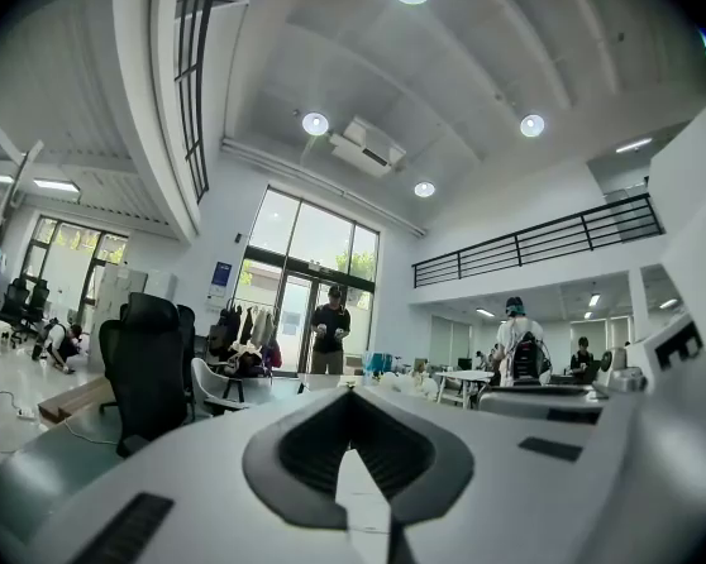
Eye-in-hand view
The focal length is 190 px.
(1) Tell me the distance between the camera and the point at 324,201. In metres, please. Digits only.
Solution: 4.8
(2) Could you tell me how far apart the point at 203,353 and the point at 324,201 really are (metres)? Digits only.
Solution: 4.4
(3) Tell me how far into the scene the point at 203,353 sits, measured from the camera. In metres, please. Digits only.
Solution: 2.7
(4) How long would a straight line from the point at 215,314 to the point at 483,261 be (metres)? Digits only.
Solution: 5.9
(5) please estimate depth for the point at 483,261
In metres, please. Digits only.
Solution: 4.1
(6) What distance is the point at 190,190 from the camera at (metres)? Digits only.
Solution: 2.1
